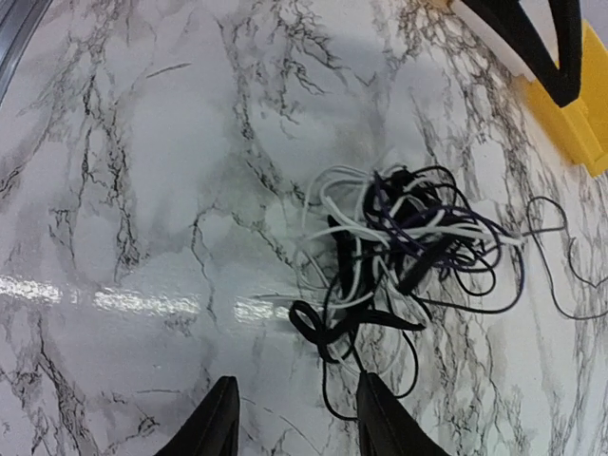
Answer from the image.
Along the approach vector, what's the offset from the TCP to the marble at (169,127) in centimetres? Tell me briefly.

Close to 11.8 cm.

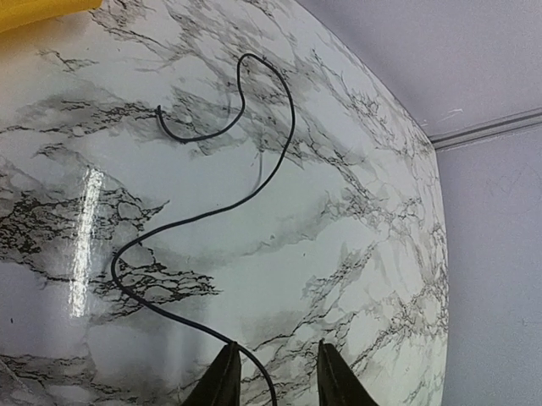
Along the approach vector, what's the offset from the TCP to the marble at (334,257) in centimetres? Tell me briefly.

Close to 13.6 cm.

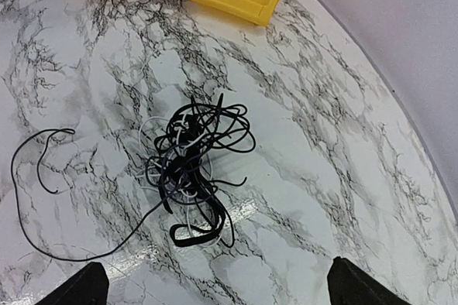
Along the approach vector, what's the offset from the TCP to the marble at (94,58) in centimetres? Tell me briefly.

Close to 26.4 cm.

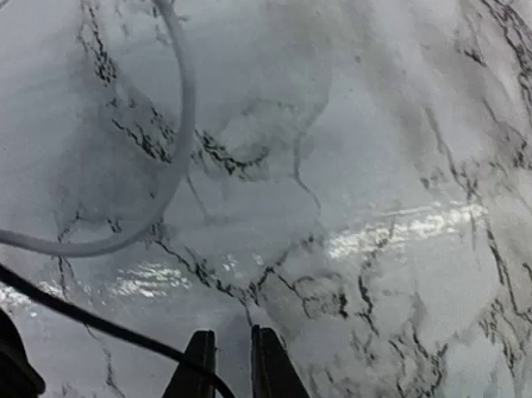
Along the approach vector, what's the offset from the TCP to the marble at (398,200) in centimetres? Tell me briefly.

Close to 2.7 cm.

